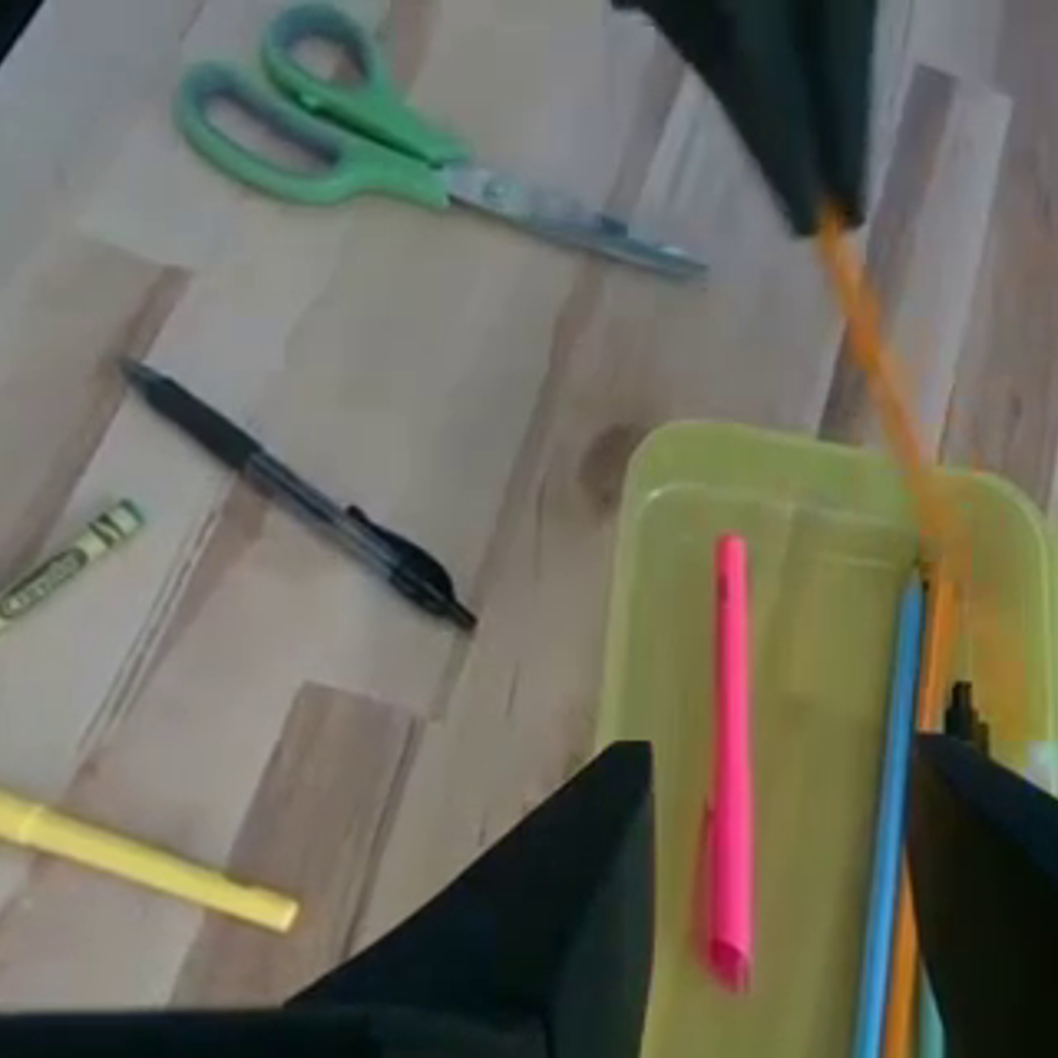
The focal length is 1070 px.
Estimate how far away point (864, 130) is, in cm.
25.3
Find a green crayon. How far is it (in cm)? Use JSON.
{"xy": [4, 613], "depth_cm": 30.9}
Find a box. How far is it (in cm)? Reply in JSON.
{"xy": [801, 613], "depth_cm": 35.2}
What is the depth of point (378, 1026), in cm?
3.7
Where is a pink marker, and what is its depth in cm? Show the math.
Pixel: (729, 745)
Edges: (727, 537), (727, 986)
Size in pixels = 986 - 537 = 449 px
True size: about 13.6 cm
Distance from the camera = focal length * true size / size in pixels = 1070 * 13.6 / 449 = 32.4 cm
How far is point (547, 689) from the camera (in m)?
0.332
